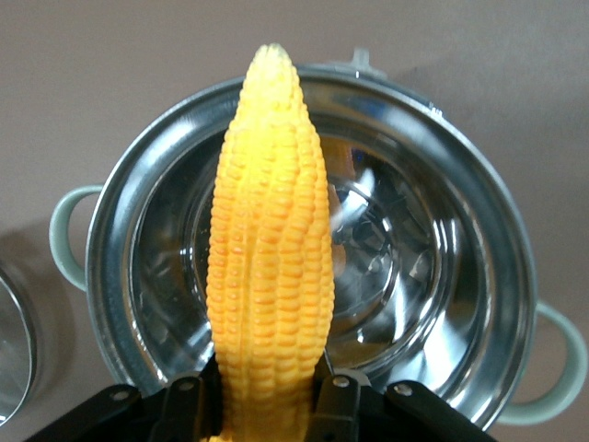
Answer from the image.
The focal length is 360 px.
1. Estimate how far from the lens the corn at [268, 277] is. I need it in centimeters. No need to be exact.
I'd estimate 12 cm.
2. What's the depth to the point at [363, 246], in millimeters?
I'd estimate 254 mm.
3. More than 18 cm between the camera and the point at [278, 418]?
no
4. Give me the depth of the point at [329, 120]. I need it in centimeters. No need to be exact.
That's 19 cm.
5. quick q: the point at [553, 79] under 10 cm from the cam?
no
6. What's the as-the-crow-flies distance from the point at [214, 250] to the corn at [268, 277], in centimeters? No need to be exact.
They're about 2 cm apart.
